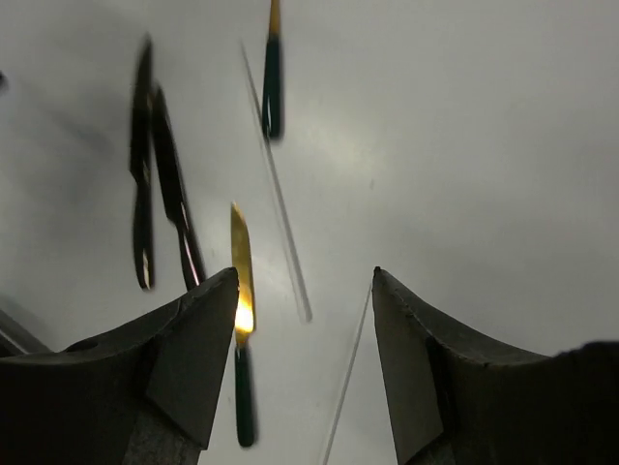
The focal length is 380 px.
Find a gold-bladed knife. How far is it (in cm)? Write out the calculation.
Location: (239, 234)
Endpoints: (240, 212), (247, 446)
Size in pixels = sqrt((247 - 240)**2 + (446 - 212)**2) = 234 px
Physical size ~ 19.5 cm
Depth = focal length * physical size / size in pixels = 380 * 19.5 / 234 = 31.7 cm
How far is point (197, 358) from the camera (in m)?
0.100
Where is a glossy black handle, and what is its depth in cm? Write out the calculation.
Location: (246, 426)
Endpoints: (241, 345), (247, 447)
Size in pixels = sqrt((247 - 241)**2 + (447 - 345)**2) = 102 px
Physical size ~ 8.4 cm
Depth = focal length * physical size / size in pixels = 380 * 8.4 / 102 = 31.3 cm
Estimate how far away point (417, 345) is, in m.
0.080
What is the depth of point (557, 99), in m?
0.273
